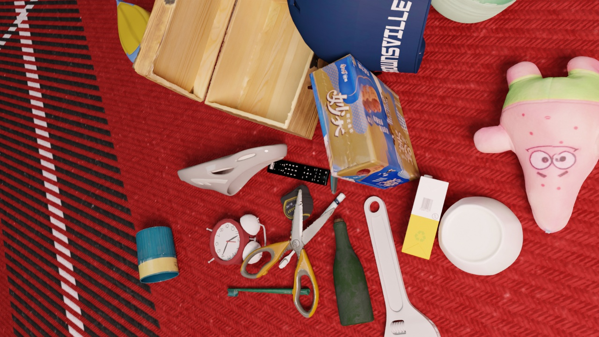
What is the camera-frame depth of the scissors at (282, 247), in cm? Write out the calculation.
Edge pixels: (302, 189), (244, 277)
Physical span parallel to the image plane ≈ 18.9 cm
Span in pixels = √((302 - 244)² + (277 - 189)²) = 105 px
Focal length ≈ 430 px
Depth = focal length · physical span / span in pixels = 430 · 18.9 / 105 = 77.4 cm
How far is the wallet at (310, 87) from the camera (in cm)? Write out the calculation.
Edge pixels: (307, 86), (382, 73)
Physical span parallel to the image plane ≈ 13.2 cm
Span in pixels = √((382 - 307)² + (86 - 73)²) = 76 px
Depth = focal length · physical span / span in pixels = 430 · 13.2 / 76 = 74.7 cm
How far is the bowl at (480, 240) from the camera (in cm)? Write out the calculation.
Edge pixels: (437, 235), (523, 235)
Physical span parallel to the image plane ≈ 12.2 cm
Span in pixels = 523 - 437 = 86 px
Depth = focal length · physical span / span in pixels = 430 · 12.2 / 86 = 61.0 cm
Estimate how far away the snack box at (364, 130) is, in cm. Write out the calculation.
Edge pixels: (346, 55), (381, 188)
Physical span parallel to the image plane ≈ 21.0 cm
Span in pixels = √((381 - 346)² + (188 - 55)²) = 138 px
Depth = focal length · physical span / span in pixels = 430 · 21.0 / 138 = 65.4 cm
